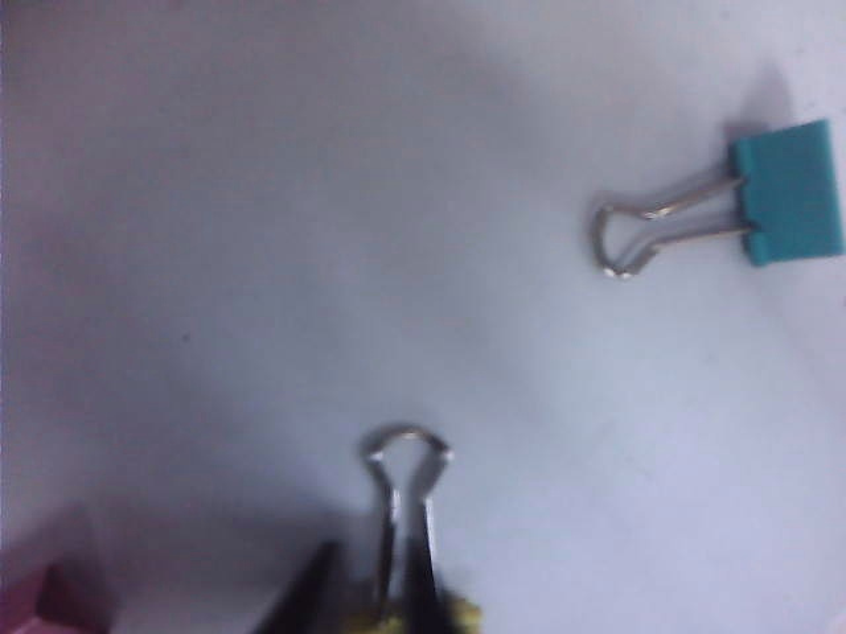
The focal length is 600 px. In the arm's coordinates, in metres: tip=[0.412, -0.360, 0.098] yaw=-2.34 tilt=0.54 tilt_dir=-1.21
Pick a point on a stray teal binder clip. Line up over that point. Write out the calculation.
Stray teal binder clip: pixel (783, 168)
Where the gripper would land: (367, 537)
Offset right in the picture: about 0.076 m
Offset up in the picture: about 0.068 m
Picture right, in the arm's axes = (cos(yaw), sin(yaw)) = (cos(-2.34), sin(-2.34)) = (-0.696, -0.718)
Picture up, in the arm's axes = (-sin(yaw), cos(yaw)) = (0.718, -0.696)
Move = offset right * picture right + offset up * picture up = 0.076 * (-0.696, -0.718) + 0.068 * (0.718, -0.696) = (-0.004, -0.102) m
Goal = tip + move = (0.412, -0.360) + (-0.004, -0.102) = (0.408, -0.462) m
Distance to move = sqrt((-0.004)^2 + (-0.102)^2) = 0.102 m
Lined up to begin with (within 0.02 m)? 0.102 >= 0.02, so no
